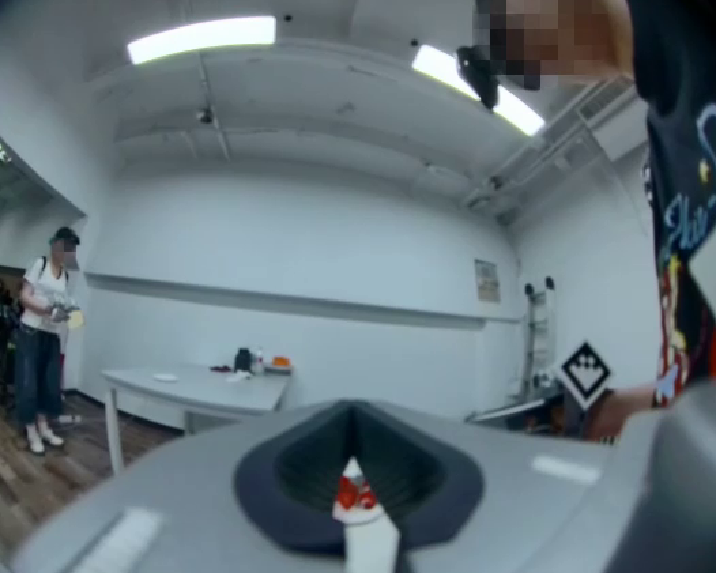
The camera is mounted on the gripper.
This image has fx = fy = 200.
Query: How far off is point [389, 395] from whoever took this picture?
1) 3.86 m 2) 1.89 m 3) 0.93 m 4) 0.46 m
Result: 2)
Query: Does the gap between the lens and point [179, 251] exceed 0.9 m?
1) No 2) Yes
Result: 2)
Query: Distance of point [253, 279] relative to point [451, 403]?
1) 1.35 m 2) 2.49 m 3) 4.56 m 4) 0.74 m
Result: 2)
Query: I'm checking: point [253, 279] further than 1.3 m from the camera?
1) No 2) Yes
Result: 2)
Query: What's the depth to point [268, 116]?
1) 1.80 m 2) 2.72 m
Result: 1)
Query: depth from camera for point [179, 256]
1) 2.36 m 2) 1.66 m
Result: 2)
